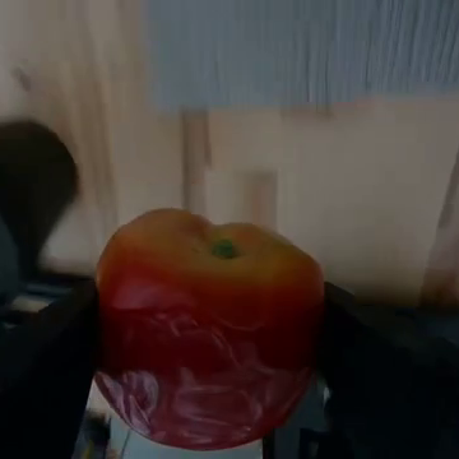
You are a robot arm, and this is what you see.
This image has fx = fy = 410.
Is the red-orange apple inside 6 cm of the manipulator's finger tips?
Yes.
